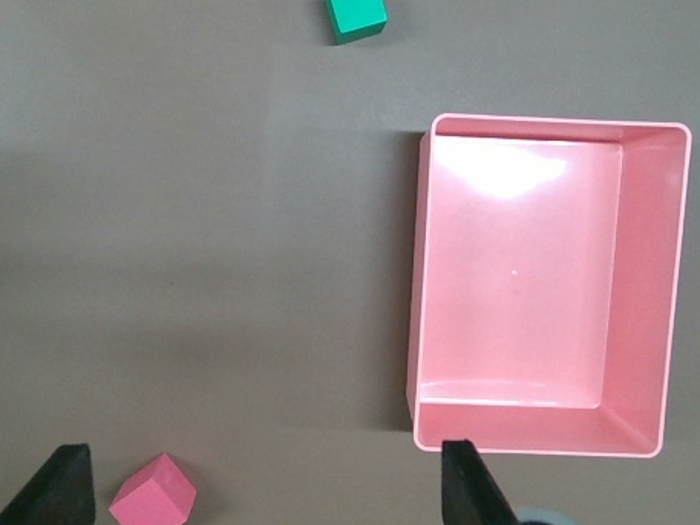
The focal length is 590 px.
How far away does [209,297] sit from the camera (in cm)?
64.8

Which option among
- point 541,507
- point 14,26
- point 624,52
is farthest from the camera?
point 541,507

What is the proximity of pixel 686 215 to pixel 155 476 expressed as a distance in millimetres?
637

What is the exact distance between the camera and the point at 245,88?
2.032ft

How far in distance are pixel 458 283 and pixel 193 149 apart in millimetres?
325

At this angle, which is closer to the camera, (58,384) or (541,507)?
(58,384)

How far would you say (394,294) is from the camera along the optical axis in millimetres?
662

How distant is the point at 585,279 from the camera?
0.68 m

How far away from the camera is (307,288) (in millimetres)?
654

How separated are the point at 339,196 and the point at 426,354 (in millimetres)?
202

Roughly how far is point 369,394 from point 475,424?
0.12 m

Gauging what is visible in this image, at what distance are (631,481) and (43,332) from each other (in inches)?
27.09

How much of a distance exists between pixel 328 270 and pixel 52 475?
528mm

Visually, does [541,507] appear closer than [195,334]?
No

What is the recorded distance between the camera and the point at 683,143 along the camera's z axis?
22.35 inches

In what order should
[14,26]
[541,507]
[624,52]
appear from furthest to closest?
[541,507] > [624,52] > [14,26]

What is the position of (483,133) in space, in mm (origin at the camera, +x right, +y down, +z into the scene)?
(140, -136, 631)

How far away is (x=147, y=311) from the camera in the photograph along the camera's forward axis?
645mm

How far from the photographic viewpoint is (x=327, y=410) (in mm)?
675

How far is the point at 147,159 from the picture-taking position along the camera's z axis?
62.2 centimetres

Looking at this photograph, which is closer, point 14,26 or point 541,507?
point 14,26

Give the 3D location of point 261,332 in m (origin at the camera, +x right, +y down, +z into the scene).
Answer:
(-0.099, 0.078, 0.657)

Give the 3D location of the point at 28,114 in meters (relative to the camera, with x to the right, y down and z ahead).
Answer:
(-0.347, -0.160, 0.606)
